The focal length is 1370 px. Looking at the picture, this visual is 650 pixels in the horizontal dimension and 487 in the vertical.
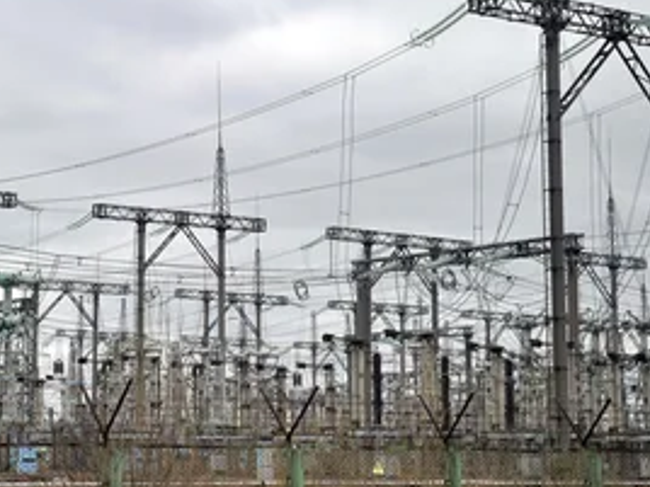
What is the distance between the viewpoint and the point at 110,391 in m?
52.2

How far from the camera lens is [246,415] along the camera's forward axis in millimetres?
61483

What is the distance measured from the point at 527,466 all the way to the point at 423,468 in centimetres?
743

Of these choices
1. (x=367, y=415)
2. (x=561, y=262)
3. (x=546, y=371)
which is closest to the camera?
(x=561, y=262)

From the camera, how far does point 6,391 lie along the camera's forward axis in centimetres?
5847

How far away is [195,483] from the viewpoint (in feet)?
69.4

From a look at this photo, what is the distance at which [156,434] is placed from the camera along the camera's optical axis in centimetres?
3276

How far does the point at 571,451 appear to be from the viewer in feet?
104

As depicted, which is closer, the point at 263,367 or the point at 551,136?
the point at 551,136

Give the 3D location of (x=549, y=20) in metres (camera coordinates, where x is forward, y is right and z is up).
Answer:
(34.63, 5.51, 5.51)

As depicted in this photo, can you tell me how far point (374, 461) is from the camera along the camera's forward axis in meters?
33.6

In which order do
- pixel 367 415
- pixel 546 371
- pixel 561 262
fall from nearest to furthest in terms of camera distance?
pixel 561 262, pixel 367 415, pixel 546 371

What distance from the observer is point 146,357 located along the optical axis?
56396 millimetres

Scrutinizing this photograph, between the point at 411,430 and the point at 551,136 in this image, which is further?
the point at 411,430

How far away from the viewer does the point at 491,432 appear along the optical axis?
166 ft

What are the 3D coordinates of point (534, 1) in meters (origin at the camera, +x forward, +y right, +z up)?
(34.44, 5.13, 5.96)

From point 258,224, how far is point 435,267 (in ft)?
37.0

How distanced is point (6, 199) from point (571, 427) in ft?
103

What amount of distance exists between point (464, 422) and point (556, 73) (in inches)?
1050

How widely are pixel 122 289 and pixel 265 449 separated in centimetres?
4326

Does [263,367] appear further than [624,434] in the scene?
Yes

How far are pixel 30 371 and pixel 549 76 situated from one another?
30656 mm

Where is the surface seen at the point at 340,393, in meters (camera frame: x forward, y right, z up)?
(69.90, 0.78, -7.63)
